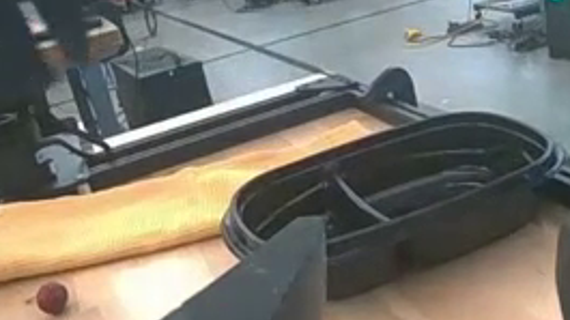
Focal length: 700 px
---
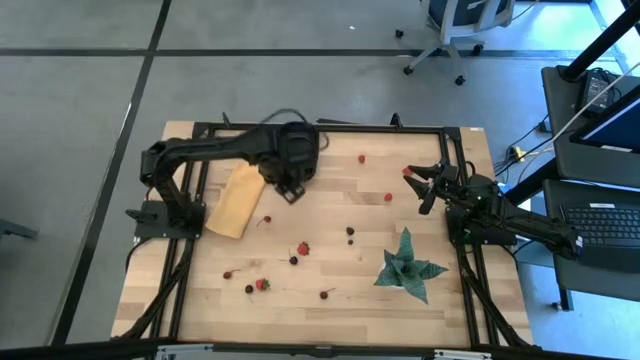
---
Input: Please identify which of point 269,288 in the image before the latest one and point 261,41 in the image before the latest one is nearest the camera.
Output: point 269,288 in the image before the latest one
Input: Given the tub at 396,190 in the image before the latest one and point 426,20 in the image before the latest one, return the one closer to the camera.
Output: the tub at 396,190 in the image before the latest one
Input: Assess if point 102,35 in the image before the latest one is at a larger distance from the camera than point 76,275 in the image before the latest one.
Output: yes
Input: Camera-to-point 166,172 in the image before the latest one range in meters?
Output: 0.75 m
